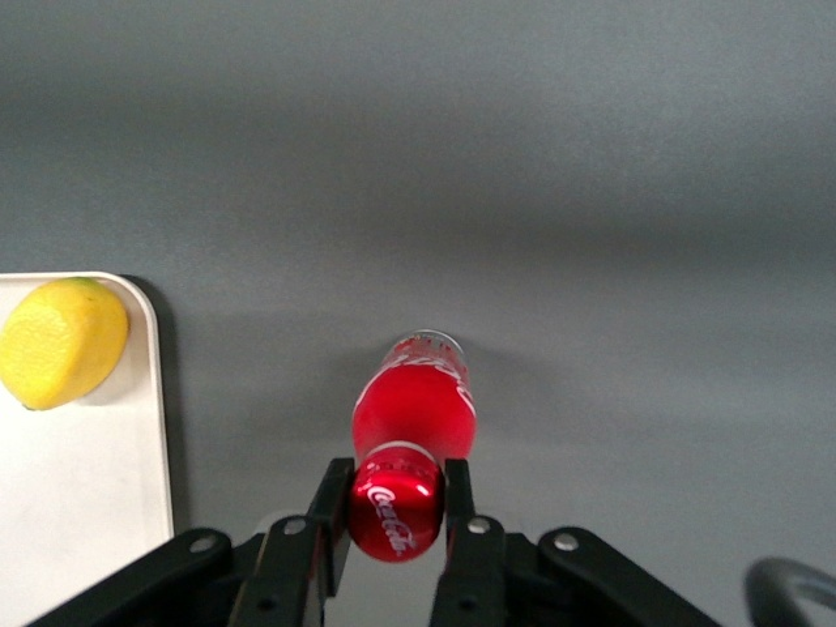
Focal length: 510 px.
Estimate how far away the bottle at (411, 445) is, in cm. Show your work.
Physical span: about 4.0 cm
Opposite edges: (354, 443), (469, 448)
Span in the image = sqrt((469 - 354)^2 + (448 - 443)^2) = 115 px
Distance from the camera = focal length * physical span / span in the image = 510 * 4.0 / 115 = 17.7 cm
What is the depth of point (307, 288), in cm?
31.1
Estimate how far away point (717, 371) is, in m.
0.31
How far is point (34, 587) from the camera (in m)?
0.33
